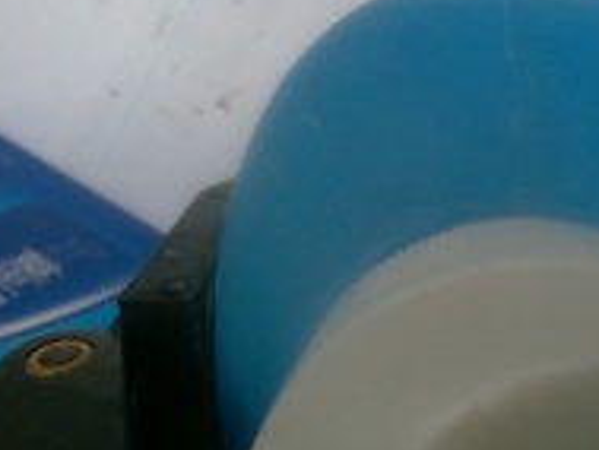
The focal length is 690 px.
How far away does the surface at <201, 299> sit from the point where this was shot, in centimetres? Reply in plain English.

The surface at <201, 299> appears at a camera distance of 9.1 cm.

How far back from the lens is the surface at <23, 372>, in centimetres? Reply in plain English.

The range from the camera to the surface at <23, 372> is 8.3 cm.

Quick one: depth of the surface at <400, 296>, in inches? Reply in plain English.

The estimated depth of the surface at <400, 296> from the camera is 2.5 in.

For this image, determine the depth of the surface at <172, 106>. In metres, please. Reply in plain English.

In this image, the depth of the surface at <172, 106> is roughly 0.359 m.

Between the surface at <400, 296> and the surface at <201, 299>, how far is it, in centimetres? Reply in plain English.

The Euclidean distance from the surface at <201, 299> to the surface at <400, 296> measures 3.5 cm.

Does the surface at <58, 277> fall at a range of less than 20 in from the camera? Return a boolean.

true

